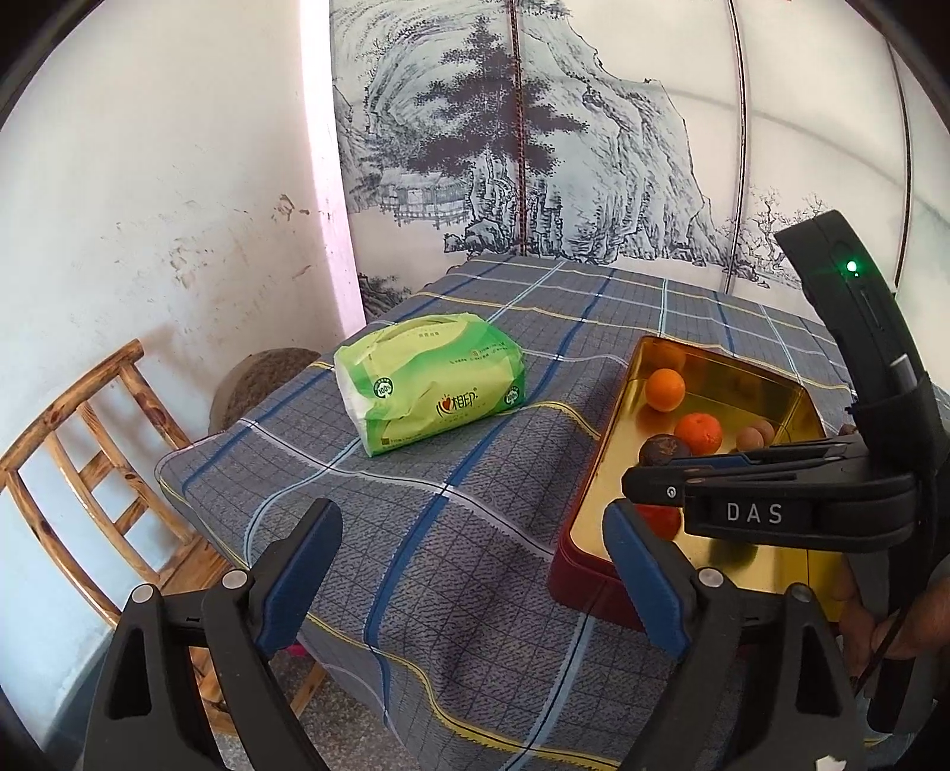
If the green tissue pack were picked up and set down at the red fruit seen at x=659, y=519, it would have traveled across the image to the right.
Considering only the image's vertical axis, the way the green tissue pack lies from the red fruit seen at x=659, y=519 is up.
